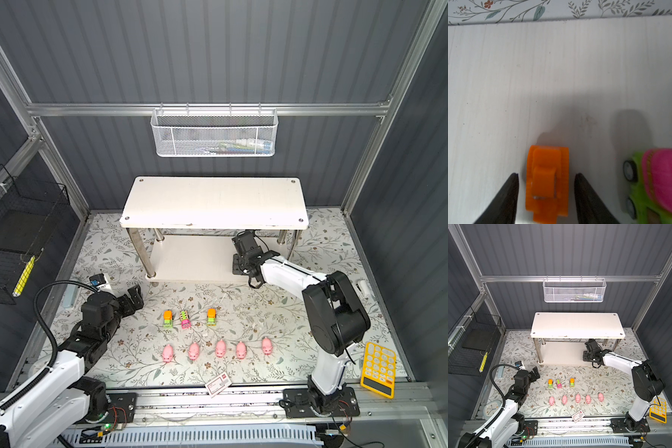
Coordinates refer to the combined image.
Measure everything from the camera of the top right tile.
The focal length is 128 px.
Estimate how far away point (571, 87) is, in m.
0.109
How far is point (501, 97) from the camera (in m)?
0.116
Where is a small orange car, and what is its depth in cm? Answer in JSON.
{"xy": [548, 183], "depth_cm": 7.0}
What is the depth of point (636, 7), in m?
0.181
